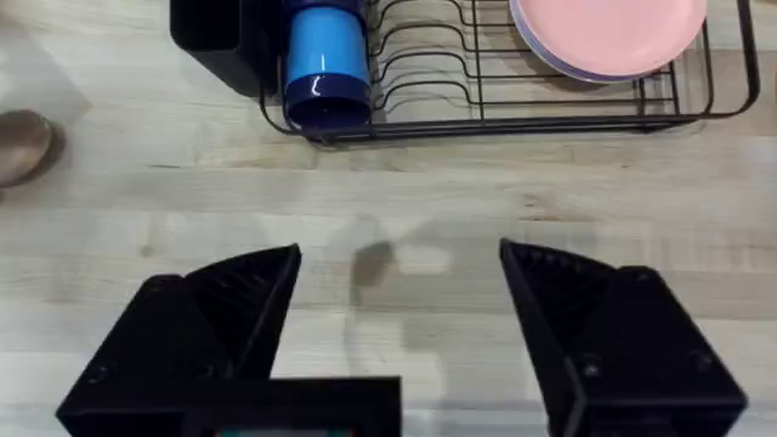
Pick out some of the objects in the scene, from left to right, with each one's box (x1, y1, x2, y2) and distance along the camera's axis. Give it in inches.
- brown wooden spoon: [0, 110, 53, 187], 16.8 in
- black plastic utensil holder: [170, 0, 282, 97], 15.1 in
- black wire dish rack: [171, 0, 760, 143], 17.5 in
- blue cup: [285, 2, 370, 129], 13.8 in
- pink plate: [510, 0, 707, 76], 15.9 in

